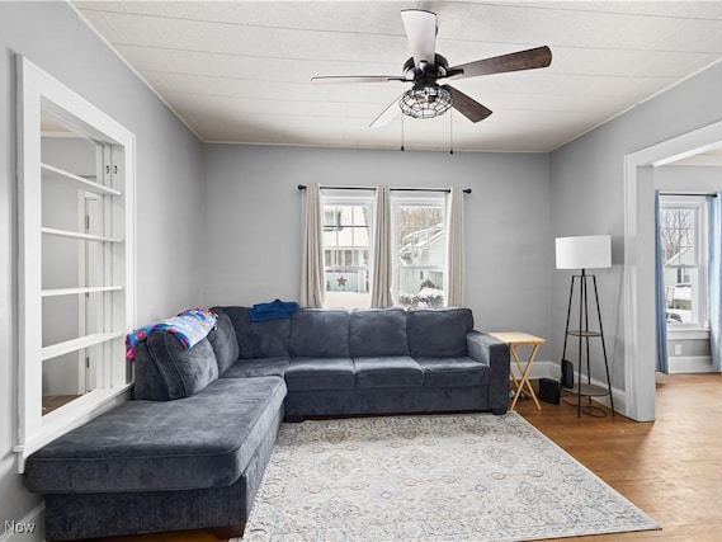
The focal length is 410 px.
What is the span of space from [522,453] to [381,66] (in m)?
2.92

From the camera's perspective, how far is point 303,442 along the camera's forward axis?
10.5 feet

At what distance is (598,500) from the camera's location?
7.57ft

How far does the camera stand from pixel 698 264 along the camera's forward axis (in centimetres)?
539

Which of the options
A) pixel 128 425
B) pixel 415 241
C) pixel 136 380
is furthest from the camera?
pixel 415 241

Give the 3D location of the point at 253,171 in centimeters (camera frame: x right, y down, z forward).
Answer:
(-122, -112, 467)

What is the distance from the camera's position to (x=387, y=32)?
2.43m

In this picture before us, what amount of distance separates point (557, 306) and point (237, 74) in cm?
414

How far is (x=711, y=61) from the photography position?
2758 mm

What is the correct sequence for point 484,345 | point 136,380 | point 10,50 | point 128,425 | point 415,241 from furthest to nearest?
point 415,241, point 484,345, point 136,380, point 128,425, point 10,50

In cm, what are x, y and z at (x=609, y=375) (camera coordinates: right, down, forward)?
(243, 102, 394)

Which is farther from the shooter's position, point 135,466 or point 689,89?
point 689,89

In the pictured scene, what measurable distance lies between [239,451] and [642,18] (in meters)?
3.19

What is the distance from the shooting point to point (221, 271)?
183 inches

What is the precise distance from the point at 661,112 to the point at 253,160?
12.9ft

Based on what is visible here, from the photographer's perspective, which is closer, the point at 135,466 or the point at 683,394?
the point at 135,466

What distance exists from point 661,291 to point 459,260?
2655 millimetres

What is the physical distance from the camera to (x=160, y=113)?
3.44m

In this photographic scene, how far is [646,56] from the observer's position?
2.69 m

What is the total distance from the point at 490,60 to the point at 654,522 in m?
2.56

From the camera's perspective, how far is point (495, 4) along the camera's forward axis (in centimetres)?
217

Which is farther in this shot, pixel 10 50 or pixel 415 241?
pixel 415 241

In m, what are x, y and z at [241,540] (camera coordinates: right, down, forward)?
(-0.59, 1.33, 2.05)
